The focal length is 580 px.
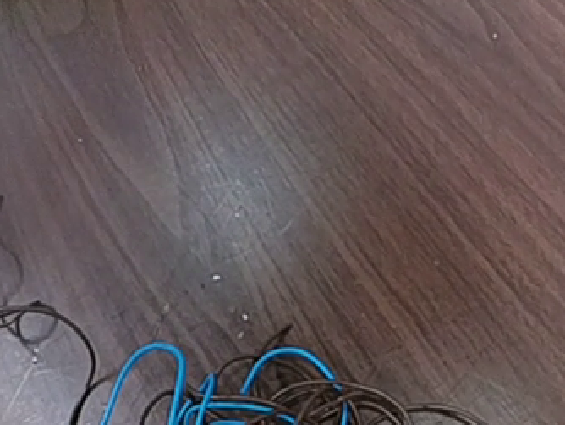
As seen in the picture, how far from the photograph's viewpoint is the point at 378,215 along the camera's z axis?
0.24 metres

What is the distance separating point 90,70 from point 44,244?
0.11 meters

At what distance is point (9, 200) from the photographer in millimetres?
283

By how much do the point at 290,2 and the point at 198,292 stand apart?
0.18 metres

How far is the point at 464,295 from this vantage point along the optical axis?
219mm

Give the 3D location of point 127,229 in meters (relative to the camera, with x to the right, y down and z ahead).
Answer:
(-0.072, 0.007, 0.261)

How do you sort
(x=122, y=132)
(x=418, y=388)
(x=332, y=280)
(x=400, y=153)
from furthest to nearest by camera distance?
(x=122, y=132) → (x=400, y=153) → (x=332, y=280) → (x=418, y=388)

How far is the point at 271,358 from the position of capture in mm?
216

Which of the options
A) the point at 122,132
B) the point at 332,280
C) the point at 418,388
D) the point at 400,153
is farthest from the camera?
the point at 122,132

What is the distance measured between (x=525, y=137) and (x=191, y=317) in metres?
0.17

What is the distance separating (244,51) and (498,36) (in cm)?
13.6

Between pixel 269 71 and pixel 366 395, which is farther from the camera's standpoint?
pixel 269 71

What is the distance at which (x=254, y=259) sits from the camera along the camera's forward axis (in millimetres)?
242

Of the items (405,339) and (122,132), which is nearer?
(405,339)

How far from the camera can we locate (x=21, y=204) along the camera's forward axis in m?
0.28

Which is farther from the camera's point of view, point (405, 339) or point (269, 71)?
point (269, 71)

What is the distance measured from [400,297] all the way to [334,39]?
0.488 ft

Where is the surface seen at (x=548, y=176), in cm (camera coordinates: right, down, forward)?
(11.9, -1.8, 23.8)

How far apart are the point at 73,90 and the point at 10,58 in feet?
0.24

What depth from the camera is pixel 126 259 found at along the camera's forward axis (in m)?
0.25

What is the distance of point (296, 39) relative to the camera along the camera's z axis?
302mm

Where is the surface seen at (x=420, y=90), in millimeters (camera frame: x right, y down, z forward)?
(66, -61, 272)

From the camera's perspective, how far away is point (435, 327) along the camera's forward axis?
21.4 cm
